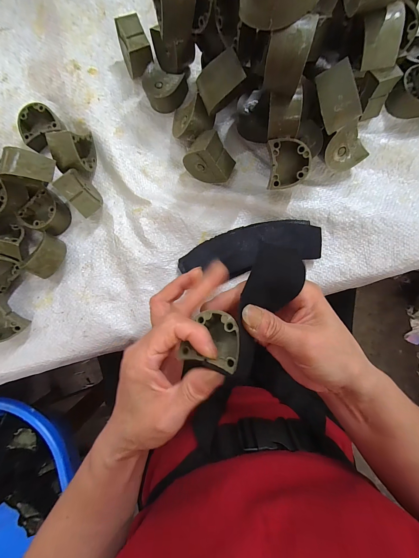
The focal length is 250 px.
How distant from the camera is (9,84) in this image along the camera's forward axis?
0.32 m

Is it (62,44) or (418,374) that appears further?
(418,374)

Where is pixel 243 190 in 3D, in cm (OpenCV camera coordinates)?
(3.9, -10.2, 29.1)

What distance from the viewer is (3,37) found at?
0.32 m

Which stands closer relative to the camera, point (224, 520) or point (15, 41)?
point (224, 520)

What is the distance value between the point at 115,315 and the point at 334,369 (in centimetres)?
22.3

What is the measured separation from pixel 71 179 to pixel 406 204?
359 millimetres

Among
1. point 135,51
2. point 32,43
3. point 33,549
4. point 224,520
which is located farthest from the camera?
point 32,43

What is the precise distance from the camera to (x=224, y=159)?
272 mm

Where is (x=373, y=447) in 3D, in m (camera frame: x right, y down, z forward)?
(0.142, 0.146, 0.219)

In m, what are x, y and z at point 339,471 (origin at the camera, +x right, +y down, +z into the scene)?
(0.122, 0.181, 0.237)

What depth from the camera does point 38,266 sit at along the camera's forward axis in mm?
259

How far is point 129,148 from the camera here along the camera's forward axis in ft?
0.96

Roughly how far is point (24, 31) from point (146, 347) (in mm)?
436

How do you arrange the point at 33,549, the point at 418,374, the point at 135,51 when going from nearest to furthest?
the point at 33,549
the point at 135,51
the point at 418,374

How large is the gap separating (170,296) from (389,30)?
0.27 m

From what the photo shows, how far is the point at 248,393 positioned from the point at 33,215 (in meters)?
0.36

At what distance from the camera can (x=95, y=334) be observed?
0.928 ft

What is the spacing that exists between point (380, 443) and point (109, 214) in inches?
13.63

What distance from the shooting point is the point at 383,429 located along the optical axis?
8.07 inches

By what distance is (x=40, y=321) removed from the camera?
28.9cm

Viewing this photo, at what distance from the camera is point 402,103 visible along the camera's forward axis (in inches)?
11.29
